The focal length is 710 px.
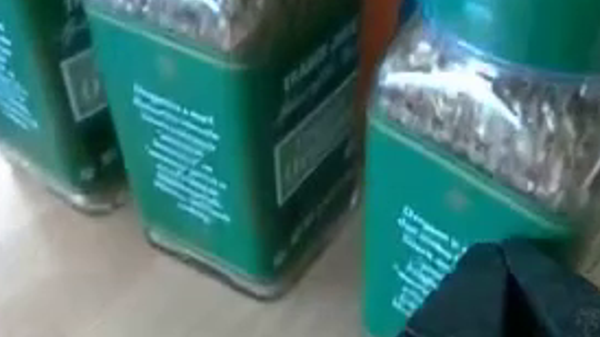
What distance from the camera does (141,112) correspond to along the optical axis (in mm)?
151

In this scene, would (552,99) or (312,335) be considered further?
(312,335)

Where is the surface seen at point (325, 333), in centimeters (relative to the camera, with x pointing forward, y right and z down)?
(16.9, 0.6, 3.9)

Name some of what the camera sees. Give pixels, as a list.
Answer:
- green-lidded clear spice jar (537, 119)

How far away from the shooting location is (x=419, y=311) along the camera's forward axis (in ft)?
0.258

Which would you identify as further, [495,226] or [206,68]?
[206,68]

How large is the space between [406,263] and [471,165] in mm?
32

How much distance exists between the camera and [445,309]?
0.078 metres

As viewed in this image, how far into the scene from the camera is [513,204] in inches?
4.03

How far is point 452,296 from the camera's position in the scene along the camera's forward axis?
0.081 meters

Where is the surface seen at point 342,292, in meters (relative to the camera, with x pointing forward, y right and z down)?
(0.177, 0.011, 0.030)

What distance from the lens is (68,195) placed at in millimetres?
197

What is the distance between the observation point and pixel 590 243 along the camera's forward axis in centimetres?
10.7

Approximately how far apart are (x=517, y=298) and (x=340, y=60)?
80 mm

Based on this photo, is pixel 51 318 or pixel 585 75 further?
pixel 51 318

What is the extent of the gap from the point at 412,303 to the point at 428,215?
1.00 inches

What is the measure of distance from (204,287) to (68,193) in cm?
4.5

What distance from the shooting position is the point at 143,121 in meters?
0.153
